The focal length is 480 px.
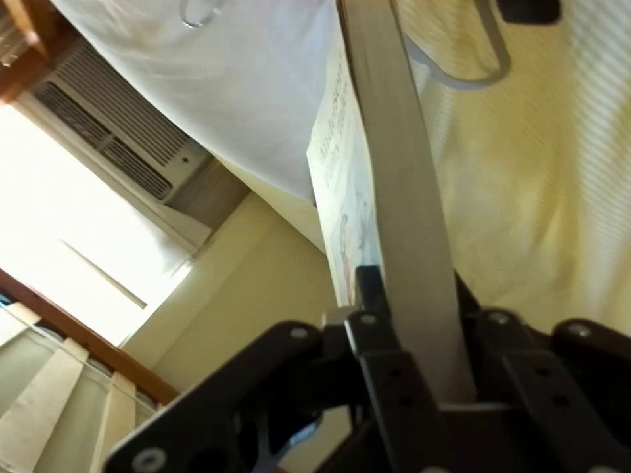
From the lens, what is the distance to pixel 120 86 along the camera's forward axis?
138.9cm

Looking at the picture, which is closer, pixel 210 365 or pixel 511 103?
pixel 511 103

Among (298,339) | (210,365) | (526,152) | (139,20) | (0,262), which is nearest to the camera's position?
(298,339)

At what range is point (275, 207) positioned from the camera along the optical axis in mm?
1474

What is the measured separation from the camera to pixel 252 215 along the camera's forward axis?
1567 millimetres

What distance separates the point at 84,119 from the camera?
4.557 ft

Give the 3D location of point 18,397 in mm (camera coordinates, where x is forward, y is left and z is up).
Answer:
(794, 485, -264)

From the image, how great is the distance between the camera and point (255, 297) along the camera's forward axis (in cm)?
156.8

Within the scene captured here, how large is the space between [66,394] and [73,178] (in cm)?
70.0

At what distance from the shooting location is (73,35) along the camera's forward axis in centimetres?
126.3

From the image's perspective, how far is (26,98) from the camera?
133.7 centimetres

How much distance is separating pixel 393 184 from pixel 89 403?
106.1cm

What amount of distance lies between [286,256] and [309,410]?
1472mm

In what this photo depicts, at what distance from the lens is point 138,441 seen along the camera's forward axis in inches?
3.39

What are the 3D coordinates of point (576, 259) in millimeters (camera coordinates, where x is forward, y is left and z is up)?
(656, -357, -31)

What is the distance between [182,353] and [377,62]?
1479mm

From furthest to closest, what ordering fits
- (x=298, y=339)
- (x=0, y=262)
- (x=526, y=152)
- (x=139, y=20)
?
(x=0, y=262) > (x=526, y=152) > (x=139, y=20) > (x=298, y=339)

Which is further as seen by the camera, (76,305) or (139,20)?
(76,305)

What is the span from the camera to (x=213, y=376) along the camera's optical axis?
0.104m

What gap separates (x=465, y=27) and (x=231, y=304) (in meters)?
1.238

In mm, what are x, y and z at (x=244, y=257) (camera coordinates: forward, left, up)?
(1564, 229, -67)

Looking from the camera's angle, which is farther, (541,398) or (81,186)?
(81,186)

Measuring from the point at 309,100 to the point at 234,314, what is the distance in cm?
115.4
